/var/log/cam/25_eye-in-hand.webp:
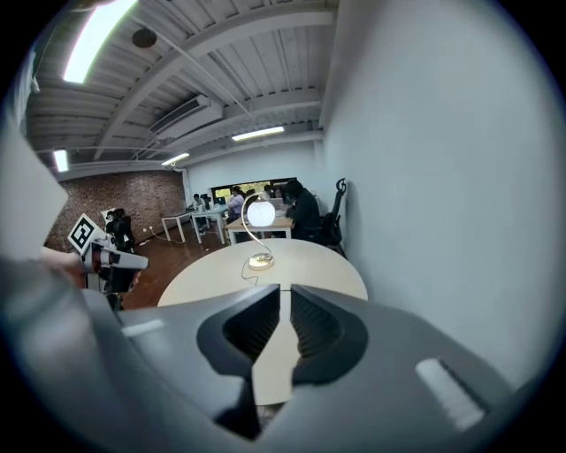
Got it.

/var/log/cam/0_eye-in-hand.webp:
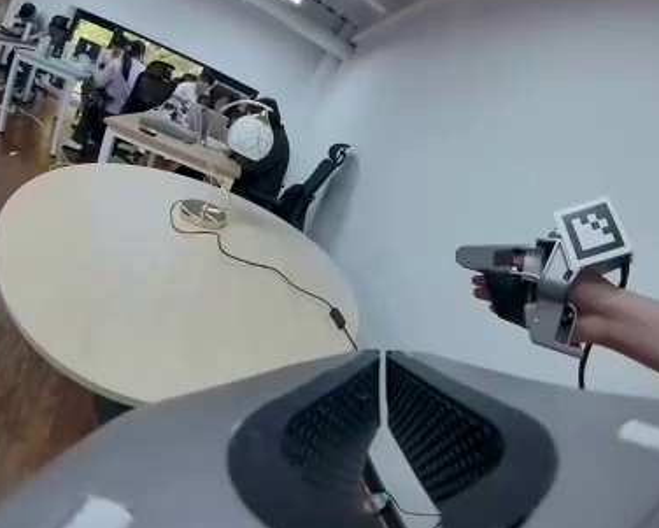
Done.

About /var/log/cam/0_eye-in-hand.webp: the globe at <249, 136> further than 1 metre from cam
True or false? False
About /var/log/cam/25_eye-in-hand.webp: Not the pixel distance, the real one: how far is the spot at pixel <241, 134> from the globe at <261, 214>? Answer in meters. About 2.88 metres
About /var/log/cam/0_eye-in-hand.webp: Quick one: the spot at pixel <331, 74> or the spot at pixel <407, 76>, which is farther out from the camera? The spot at pixel <331, 74>
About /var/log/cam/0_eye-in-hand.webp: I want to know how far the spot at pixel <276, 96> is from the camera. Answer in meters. About 3.57 metres
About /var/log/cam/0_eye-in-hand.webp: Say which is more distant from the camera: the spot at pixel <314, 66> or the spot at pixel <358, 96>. The spot at pixel <314, 66>
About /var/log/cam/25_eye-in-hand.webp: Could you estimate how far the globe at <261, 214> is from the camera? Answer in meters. About 0.59 metres
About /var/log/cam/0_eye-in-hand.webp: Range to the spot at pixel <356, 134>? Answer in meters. About 1.95 metres
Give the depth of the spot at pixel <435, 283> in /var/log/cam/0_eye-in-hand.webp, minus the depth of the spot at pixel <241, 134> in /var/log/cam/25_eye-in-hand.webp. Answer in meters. -1.60 metres
